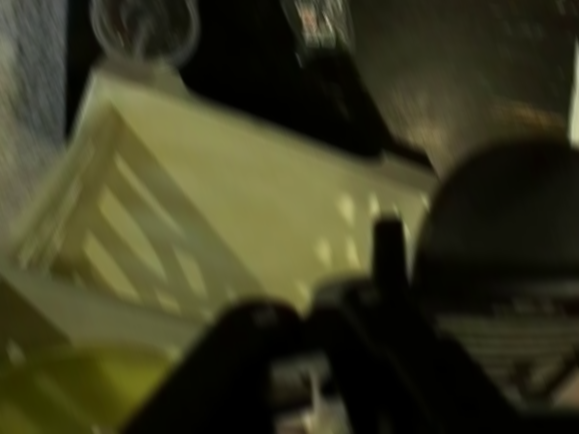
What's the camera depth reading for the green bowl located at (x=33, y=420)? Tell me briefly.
About 50.5 centimeters from the camera.
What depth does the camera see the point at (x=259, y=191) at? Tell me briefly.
About 78.5 centimeters from the camera.
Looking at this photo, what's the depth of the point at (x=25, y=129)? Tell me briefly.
Maybe 127.0 centimeters.
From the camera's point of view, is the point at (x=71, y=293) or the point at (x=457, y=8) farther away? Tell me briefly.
The more distant is the point at (x=457, y=8).
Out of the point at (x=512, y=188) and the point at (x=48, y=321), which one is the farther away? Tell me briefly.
That would be the point at (x=48, y=321).
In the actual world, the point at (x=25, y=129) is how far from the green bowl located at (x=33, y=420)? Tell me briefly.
My estimate is 86.9 centimeters.
